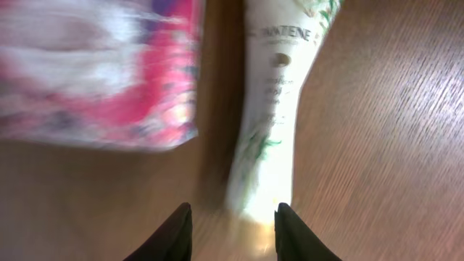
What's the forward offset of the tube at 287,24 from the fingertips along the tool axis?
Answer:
7.3 centimetres
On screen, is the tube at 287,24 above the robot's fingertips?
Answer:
yes
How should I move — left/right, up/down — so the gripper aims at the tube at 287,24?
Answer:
right: 3.2 centimetres, up: 7.0 centimetres
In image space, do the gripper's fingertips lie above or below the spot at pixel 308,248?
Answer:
above
